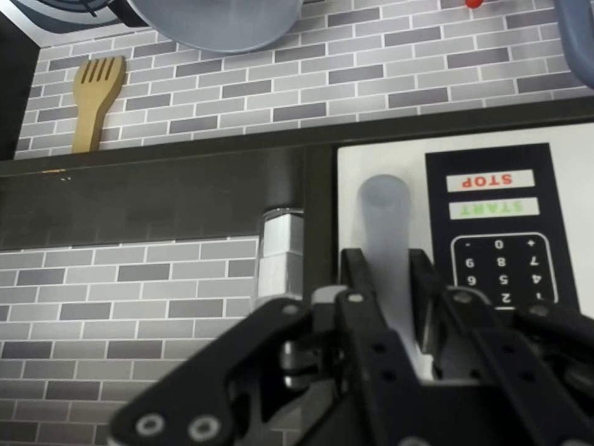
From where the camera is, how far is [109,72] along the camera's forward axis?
1.334ft

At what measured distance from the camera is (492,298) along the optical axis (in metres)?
0.166

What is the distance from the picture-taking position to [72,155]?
0.229 m

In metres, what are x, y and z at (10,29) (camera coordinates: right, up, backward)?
(-0.258, 0.175, -0.415)

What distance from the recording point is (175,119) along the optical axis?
380 mm

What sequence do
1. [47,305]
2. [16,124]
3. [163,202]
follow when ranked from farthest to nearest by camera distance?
[16,124] → [47,305] → [163,202]

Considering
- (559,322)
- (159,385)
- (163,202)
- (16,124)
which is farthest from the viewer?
(16,124)

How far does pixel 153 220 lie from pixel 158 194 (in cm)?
4.8

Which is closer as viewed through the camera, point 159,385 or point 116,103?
point 159,385

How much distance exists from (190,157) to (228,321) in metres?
0.144

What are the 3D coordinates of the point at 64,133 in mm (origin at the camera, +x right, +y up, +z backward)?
(-205, 79, -404)

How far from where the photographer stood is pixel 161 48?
0.406 metres

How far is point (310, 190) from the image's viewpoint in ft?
0.647

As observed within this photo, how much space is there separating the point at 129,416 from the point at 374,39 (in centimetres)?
33.6

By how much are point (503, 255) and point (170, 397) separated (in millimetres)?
132

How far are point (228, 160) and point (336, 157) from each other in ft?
0.167

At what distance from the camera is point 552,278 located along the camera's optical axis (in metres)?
0.163

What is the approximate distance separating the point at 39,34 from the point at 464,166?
0.424 meters

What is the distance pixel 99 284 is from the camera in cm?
34.7

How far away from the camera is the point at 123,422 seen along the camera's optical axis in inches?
3.27

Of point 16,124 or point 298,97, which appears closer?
point 298,97

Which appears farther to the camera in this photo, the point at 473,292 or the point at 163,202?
the point at 163,202

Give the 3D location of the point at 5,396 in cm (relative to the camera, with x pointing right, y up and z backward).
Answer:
(-21.5, -12.8, -33.8)
